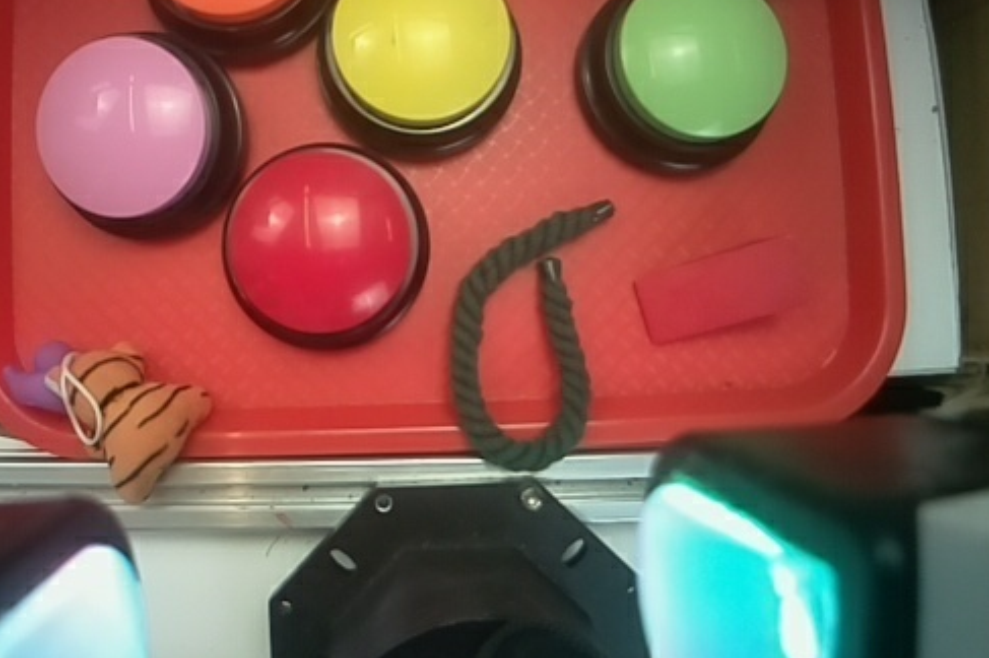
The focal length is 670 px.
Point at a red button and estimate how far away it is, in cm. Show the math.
Position in the image: (323, 238)
Edges: (224, 247), (423, 247)
Size in pixels = 423 − 224 = 199 px
Actual size ≈ 8.1 cm
Distance from the camera = focal length × actual size ÷ size in pixels = 670 × 8.1 ÷ 199 = 27.3 cm
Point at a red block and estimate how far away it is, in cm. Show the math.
Position in the image: (717, 291)
Edges: (640, 312), (803, 269)
Size in pixels = √((803 − 640)² + (312 − 269)²) = 169 px
Actual size ≈ 7.0 cm
Distance from the camera = focal length × actual size ÷ size in pixels = 670 × 7.0 ÷ 169 = 27.8 cm
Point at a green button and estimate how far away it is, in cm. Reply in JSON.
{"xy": [695, 59], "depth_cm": 26.2}
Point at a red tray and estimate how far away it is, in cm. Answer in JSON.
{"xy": [7, 354], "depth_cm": 29.1}
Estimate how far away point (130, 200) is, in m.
0.266
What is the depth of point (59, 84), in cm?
26.0
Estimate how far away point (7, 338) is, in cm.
29.2
